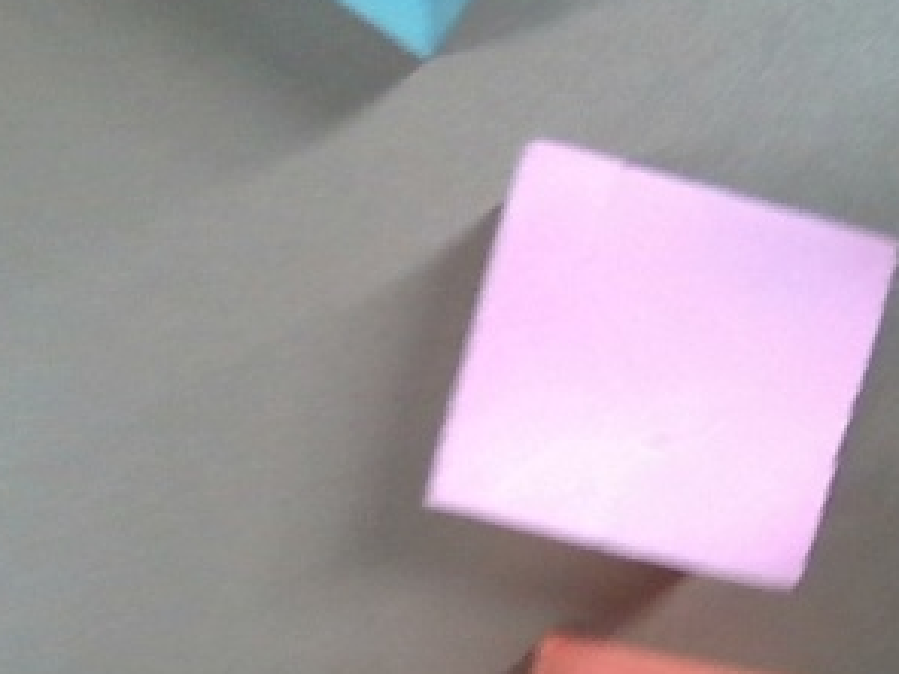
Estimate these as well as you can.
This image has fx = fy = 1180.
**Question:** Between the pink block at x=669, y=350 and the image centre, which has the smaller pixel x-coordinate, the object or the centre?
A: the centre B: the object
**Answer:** A: the centre

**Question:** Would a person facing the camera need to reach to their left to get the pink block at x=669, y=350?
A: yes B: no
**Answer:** A: yes

